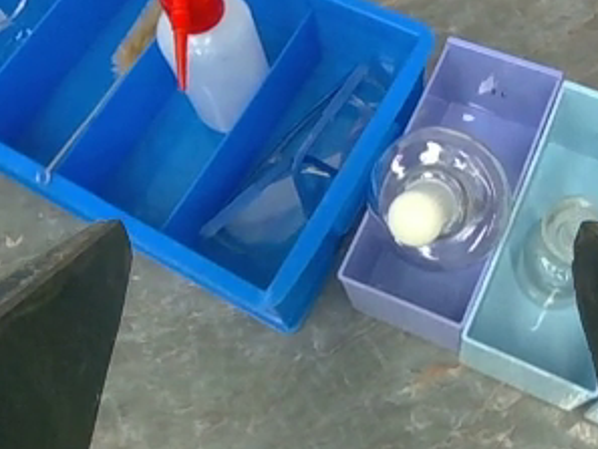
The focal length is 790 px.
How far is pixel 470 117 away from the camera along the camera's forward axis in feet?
1.747

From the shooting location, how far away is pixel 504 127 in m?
0.526

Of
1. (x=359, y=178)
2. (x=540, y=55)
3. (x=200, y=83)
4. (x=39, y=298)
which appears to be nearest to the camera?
(x=39, y=298)

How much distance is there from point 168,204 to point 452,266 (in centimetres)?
20.9

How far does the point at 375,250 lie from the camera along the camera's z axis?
495mm

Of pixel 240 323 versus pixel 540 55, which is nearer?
pixel 240 323

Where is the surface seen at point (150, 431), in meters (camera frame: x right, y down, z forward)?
(-0.088, 0.122, 0.498)

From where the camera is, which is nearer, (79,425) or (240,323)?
(79,425)

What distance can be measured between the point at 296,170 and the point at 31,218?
0.189 metres

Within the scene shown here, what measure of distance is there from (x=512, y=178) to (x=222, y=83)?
0.199m

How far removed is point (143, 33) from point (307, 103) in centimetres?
12.5

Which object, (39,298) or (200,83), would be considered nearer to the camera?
(39,298)

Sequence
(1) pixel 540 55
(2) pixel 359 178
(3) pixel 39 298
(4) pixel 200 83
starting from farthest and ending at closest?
1. (1) pixel 540 55
2. (4) pixel 200 83
3. (2) pixel 359 178
4. (3) pixel 39 298

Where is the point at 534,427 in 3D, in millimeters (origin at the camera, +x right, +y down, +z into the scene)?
(138, 117, 466)

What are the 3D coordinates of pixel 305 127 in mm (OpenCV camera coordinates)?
(5, -68, 545)

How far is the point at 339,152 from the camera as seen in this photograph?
0.528 meters

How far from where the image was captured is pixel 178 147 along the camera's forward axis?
0.557 m

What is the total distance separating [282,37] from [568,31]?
0.209 m

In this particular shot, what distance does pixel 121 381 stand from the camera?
51.1cm

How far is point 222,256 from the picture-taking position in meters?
0.511

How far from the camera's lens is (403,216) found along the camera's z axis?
376 mm

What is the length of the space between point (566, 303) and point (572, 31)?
0.206 metres

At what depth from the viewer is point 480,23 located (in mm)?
564
